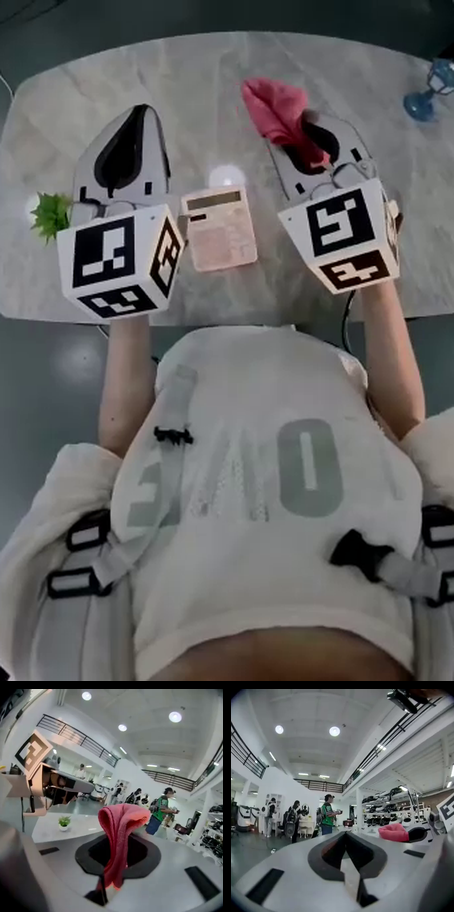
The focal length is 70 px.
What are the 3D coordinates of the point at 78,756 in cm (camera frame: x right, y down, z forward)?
(-194.7, -242.5, 313.6)

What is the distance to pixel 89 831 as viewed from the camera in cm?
52.0

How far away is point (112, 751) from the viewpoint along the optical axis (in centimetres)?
440.0

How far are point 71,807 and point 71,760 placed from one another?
2.926 m

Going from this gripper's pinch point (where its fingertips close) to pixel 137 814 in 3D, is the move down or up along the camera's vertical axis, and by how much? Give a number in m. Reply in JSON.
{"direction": "up", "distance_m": 0.029}

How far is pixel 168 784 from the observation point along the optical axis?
350.8 centimetres

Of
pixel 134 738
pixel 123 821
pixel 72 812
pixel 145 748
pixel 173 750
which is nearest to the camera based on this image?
pixel 123 821

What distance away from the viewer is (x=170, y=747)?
2.653m

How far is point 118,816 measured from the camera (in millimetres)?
89

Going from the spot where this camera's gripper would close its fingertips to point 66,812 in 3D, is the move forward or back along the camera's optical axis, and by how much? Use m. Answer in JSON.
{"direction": "forward", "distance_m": 1.744}

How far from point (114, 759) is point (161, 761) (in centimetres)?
413.4

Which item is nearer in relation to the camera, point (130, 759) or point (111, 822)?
point (111, 822)

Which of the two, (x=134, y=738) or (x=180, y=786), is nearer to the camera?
(x=180, y=786)

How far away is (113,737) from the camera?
388.0cm

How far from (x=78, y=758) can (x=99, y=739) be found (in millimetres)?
2041

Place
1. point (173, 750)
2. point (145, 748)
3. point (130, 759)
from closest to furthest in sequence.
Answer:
point (173, 750) < point (145, 748) < point (130, 759)

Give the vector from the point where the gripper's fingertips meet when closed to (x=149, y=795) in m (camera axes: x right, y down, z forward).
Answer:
(1.966, -0.303, 2.943)

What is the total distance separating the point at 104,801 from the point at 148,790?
2.761m

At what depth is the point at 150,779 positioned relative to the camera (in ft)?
9.946

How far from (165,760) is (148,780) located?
3.479 meters

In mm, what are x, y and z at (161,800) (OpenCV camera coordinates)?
(1122, 3, 1248)

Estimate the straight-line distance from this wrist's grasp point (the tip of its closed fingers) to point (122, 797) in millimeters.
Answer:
3932

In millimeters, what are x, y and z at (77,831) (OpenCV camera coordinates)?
(-268, 240, 457)

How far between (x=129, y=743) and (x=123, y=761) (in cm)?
264.1

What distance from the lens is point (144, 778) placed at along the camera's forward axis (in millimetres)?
3211

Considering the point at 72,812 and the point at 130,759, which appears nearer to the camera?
the point at 72,812

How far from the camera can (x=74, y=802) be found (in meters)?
2.733
